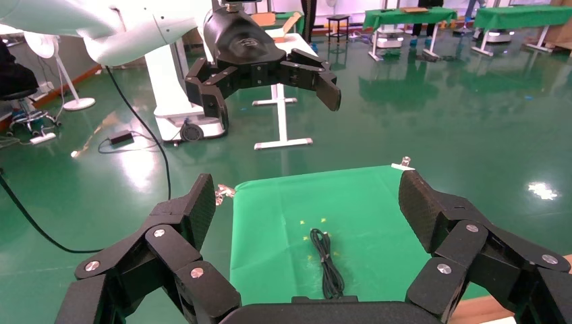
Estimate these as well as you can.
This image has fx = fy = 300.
Question: How far does the camera sit from the point at (128,254)? In inches, please.
Answer: 3.7 in

Question: Please tell me the depth of the point at (436,223) as seen from the camera. In inches, please.
Answer: 4.5 in

Question: Depth of the point at (91,289) from the viewer? In inches, please.
Answer: 3.0 in

Question: The point at (79,310) is how far from the camera? In inches, please.
Answer: 2.8 in

Question: Camera distance of the point at (112,311)? In inches, please.
Answer: 3.2 in

Question: Along the viewing direction, how far away is the point at (77,294)? In inches, please.
Answer: 3.0 in

Question: Is the point at (192,264) more distant from the camera than 2.2 in? (yes/no)
Answer: yes

